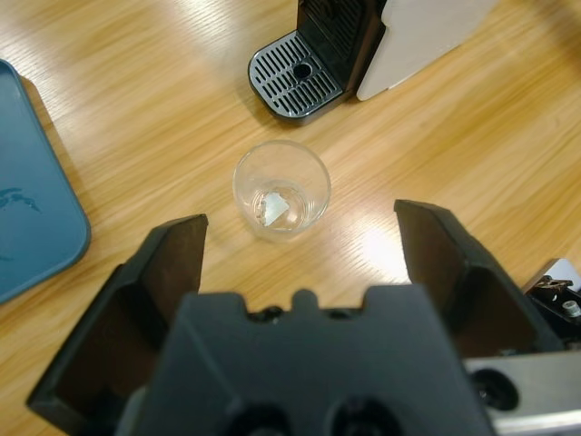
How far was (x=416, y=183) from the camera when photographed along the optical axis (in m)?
0.297

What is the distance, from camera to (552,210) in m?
0.311

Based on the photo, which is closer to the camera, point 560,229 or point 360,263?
point 360,263

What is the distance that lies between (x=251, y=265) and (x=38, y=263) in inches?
7.64

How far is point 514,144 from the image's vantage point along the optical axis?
0.317 metres

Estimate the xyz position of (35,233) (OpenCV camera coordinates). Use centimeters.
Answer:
(-24.4, -0.2, 24.7)

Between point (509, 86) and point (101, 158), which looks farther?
point (509, 86)

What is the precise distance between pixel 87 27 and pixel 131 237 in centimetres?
23.6

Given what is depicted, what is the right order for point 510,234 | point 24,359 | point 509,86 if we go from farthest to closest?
point 509,86 → point 510,234 → point 24,359

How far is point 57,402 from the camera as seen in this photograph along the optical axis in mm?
51

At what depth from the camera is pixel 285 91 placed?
27.1 cm

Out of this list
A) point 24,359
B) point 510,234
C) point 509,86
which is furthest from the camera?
point 509,86

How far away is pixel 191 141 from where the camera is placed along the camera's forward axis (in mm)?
277

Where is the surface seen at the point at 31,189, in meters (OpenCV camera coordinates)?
(-0.253, -0.044, 0.251)

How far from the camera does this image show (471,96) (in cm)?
32.0

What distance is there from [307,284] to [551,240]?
28.8cm

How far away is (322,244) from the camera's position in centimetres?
27.8

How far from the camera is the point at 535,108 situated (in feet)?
1.075

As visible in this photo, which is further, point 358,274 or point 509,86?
point 509,86

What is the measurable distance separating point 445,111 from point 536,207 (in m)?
0.153

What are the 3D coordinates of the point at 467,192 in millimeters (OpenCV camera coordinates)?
(191, -49, 302)

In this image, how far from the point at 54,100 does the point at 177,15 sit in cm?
15.7

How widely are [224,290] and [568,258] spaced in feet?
1.271
